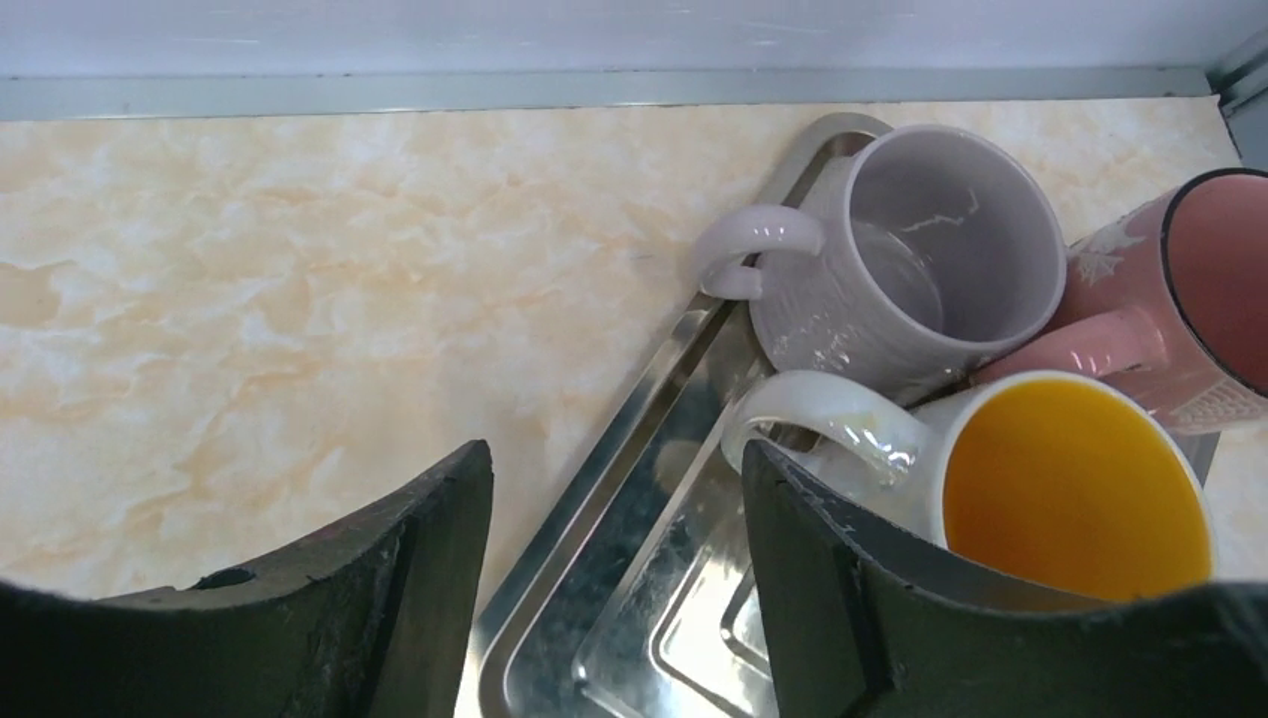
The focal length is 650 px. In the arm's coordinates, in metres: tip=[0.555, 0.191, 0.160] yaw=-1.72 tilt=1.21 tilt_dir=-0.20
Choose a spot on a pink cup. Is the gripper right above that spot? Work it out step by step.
Pink cup: at (1155, 328)
Where the gripper would land: (580, 512)
Gap right in the image ≈ 0.177 m
Gap up in the image ≈ 0.051 m
Image right, in the arm's axes = (cos(yaw), sin(yaw)) = (cos(-1.72), sin(-1.72)) = (-0.149, -0.989)
Image up, in the arm's axes = (-sin(yaw), cos(yaw)) = (0.989, -0.149)
Move = gap right * image right + gap up * image up = 0.177 * (-0.149, -0.989) + 0.051 * (0.989, -0.149) = (0.024, -0.183) m
Target = tip + move = (0.555, 0.191) + (0.024, -0.183) = (0.579, 0.008) m
Length of the move = sqrt(0.024^2 + (-0.183)^2) = 0.185 m
Lined up (within 0.02 m)? 0.185 >= 0.02, so no
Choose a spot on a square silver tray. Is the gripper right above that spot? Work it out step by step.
Square silver tray: at (618, 627)
Where the gripper would land: (580, 512)
Gap right in the image ≈ 0.018 m
Gap up in the image ≈ -0.044 m
Image right, in the arm's axes = (cos(yaw), sin(yaw)) = (cos(-1.72), sin(-1.72)) = (-0.149, -0.989)
Image up, in the arm's axes = (-sin(yaw), cos(yaw)) = (0.989, -0.149)
Move = gap right * image right + gap up * image up = 0.018 * (-0.149, -0.989) + (-0.044) * (0.989, -0.149) = (-0.046, -0.011) m
Target = tip + move = (0.555, 0.191) + (-0.046, -0.011) = (0.509, 0.180) m
Length of the move = sqrt((-0.046)^2 + (-0.011)^2) = 0.047 m
Lined up (within 0.02 m)? 0.047 >= 0.02, so no
